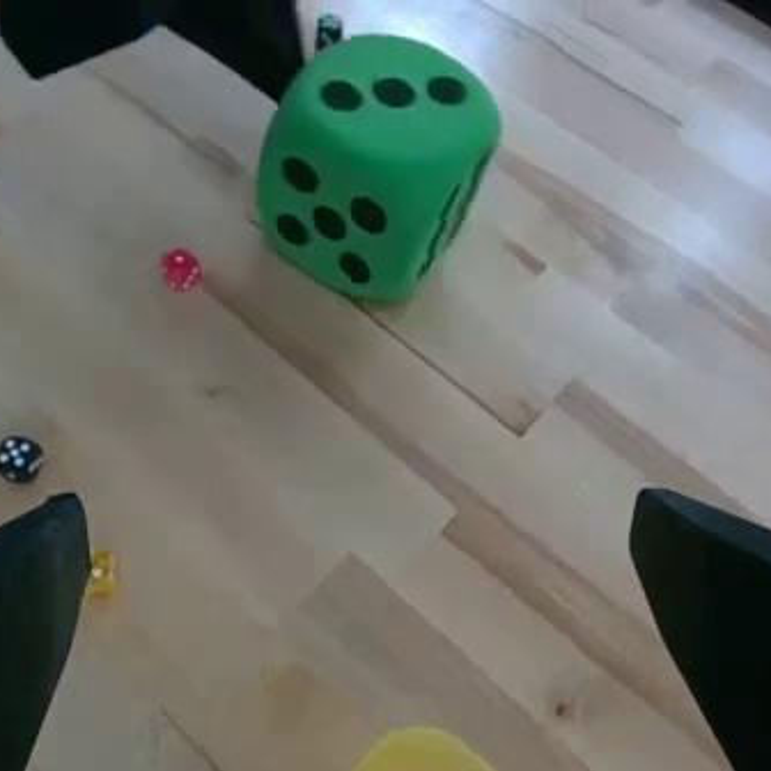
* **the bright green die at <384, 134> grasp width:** 8cm
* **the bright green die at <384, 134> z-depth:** 27cm
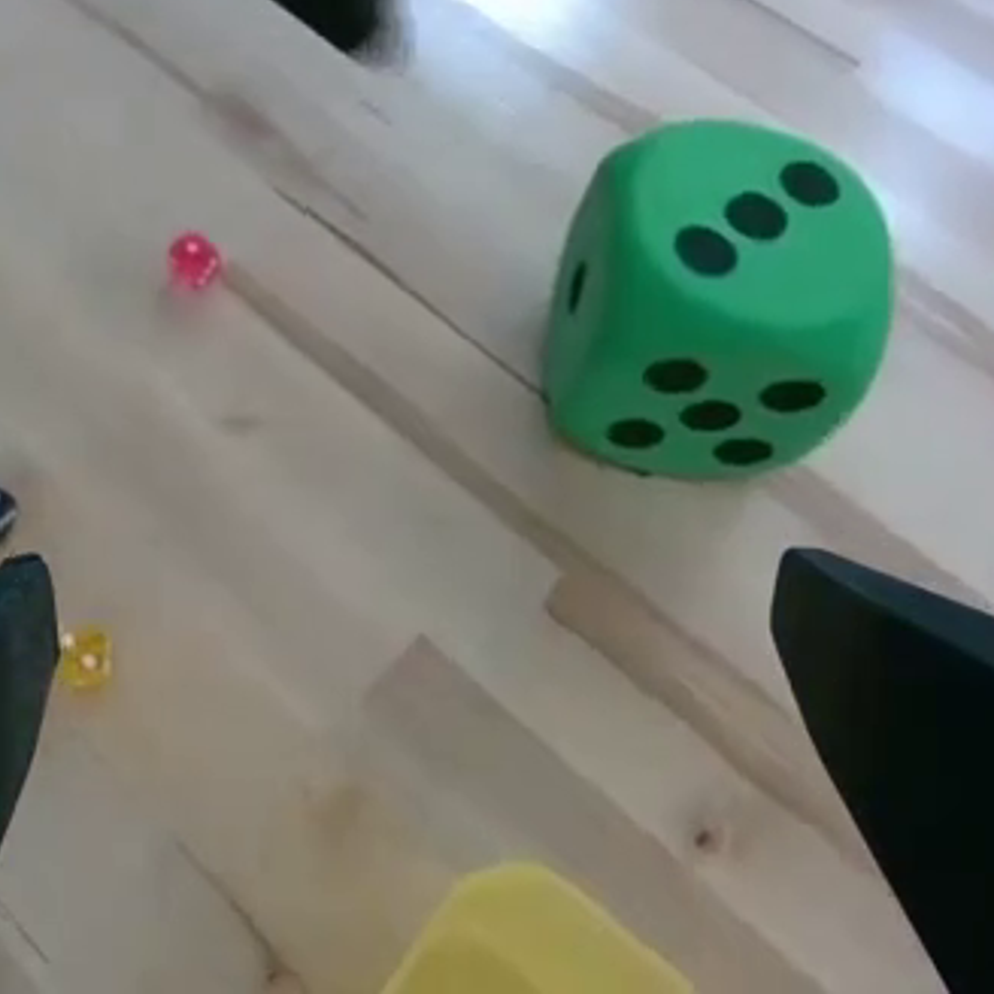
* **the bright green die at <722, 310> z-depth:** 25cm
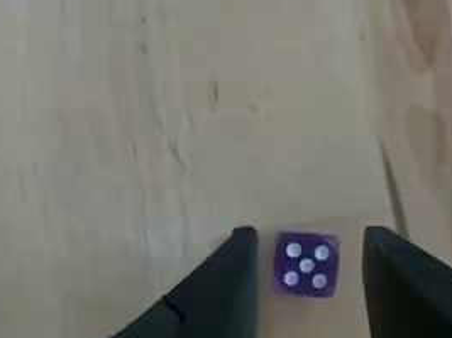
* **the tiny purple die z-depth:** 12cm
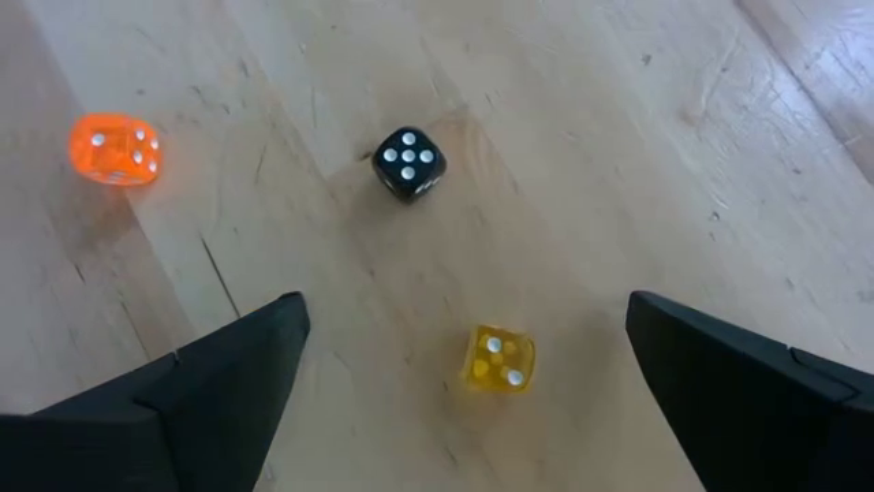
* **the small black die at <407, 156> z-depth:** 11cm
